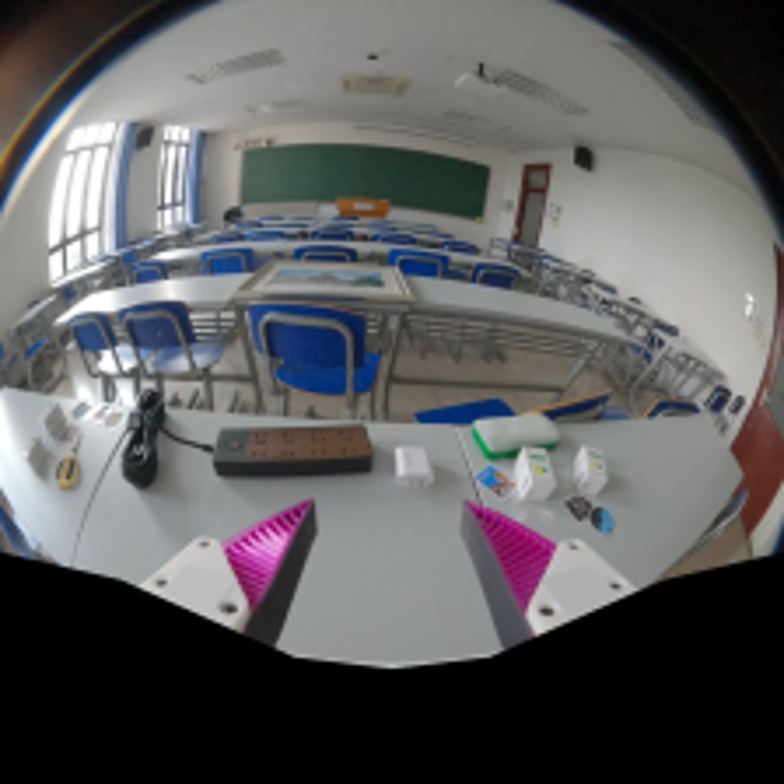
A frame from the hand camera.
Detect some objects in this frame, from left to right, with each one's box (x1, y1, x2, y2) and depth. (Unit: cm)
blue chair: [119, 301, 224, 410]; 88.9 cm
blue chair: [200, 248, 256, 276]; 163.8 cm
brown power strip: [214, 424, 371, 476]; 41.4 cm
framed picture: [231, 262, 413, 301]; 108.3 cm
green chalkboard: [242, 144, 490, 220]; 560.1 cm
blue chair: [248, 304, 382, 416]; 91.5 cm
blue chair: [294, 245, 357, 262]; 160.8 cm
white power adapter: [396, 444, 434, 486]; 41.0 cm
blue chair: [413, 399, 514, 427]; 111.2 cm
blue chair: [472, 262, 522, 290]; 185.3 cm
white small box: [514, 448, 556, 500]; 39.5 cm
white small box: [574, 444, 609, 497]; 41.3 cm

